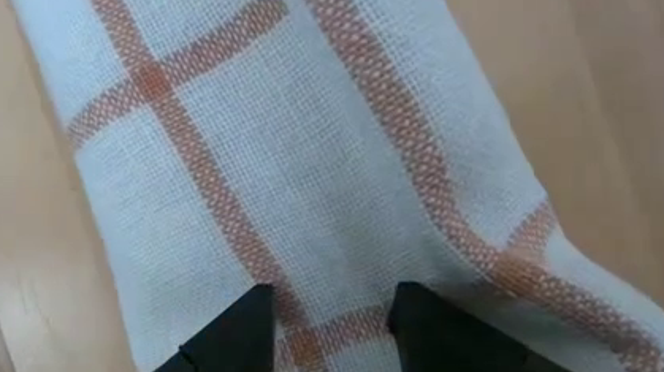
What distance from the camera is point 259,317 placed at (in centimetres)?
8.4

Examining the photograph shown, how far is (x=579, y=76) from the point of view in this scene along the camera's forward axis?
108 mm

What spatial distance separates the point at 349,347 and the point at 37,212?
4.07 inches

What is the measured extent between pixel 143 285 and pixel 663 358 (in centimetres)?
11.4

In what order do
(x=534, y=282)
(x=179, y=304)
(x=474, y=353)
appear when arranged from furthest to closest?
(x=179, y=304)
(x=534, y=282)
(x=474, y=353)

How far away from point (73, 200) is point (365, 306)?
0.300 ft

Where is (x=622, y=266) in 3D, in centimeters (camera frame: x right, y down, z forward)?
(5.9, 1.7, 10.7)

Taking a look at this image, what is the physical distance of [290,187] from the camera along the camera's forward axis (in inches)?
4.56

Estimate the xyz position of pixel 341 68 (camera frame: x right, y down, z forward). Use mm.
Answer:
(2, -24, 108)

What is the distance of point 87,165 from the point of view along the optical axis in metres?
0.133

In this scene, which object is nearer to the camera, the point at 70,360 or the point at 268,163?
the point at 268,163

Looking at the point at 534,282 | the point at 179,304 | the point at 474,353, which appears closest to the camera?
the point at 474,353

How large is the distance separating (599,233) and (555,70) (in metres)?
0.034

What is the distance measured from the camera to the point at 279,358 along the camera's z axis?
0.117m

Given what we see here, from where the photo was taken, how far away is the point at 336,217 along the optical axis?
0.113 m

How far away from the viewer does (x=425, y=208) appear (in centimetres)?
10.4

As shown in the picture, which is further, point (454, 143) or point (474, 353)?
point (454, 143)

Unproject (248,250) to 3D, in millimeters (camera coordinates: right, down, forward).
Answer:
(-20, 15, 119)

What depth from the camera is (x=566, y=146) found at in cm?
10.9

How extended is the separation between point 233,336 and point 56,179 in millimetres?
100

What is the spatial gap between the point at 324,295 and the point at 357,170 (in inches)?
1.15

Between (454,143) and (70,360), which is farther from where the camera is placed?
(70,360)

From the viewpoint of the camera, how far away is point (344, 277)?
0.113m
